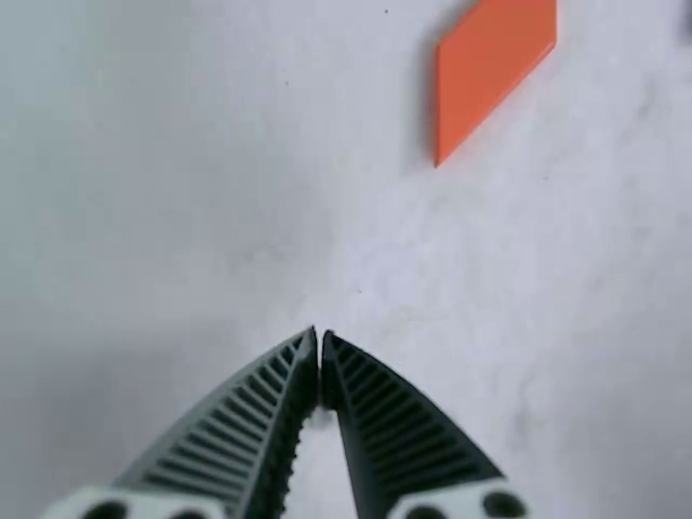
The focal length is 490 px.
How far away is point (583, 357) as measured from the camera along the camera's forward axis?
15.2 cm

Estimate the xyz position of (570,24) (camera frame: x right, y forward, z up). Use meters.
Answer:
(0.068, 0.148, 0.072)

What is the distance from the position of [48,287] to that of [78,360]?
26 mm

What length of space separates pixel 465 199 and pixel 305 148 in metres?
0.053

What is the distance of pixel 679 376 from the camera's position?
15.1 cm

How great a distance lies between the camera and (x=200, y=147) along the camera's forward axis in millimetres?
156

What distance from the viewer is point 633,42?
14.8 centimetres

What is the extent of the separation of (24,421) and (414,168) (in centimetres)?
15.2

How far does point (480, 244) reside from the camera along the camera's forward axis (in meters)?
0.152

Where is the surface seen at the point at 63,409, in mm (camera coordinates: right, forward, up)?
(-93, 161, -48)

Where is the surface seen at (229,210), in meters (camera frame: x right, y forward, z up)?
(-0.037, 0.156, 0.017)

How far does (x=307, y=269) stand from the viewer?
15.5 centimetres

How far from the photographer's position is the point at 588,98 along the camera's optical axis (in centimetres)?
14.9

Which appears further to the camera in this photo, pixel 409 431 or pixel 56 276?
pixel 56 276

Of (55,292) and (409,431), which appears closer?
(409,431)

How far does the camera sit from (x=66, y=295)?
160mm

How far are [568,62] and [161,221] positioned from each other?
0.135 meters

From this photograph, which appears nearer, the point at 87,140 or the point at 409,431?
the point at 409,431

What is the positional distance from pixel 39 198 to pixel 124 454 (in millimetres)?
88

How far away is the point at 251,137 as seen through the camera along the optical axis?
15.5 cm

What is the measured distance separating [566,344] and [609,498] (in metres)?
0.051
